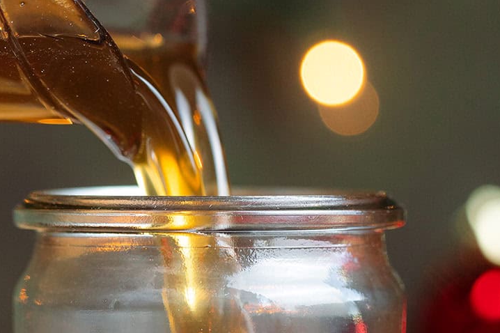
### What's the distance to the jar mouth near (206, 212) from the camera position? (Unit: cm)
40.7 centimeters

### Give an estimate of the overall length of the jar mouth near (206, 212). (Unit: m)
0.065 meters

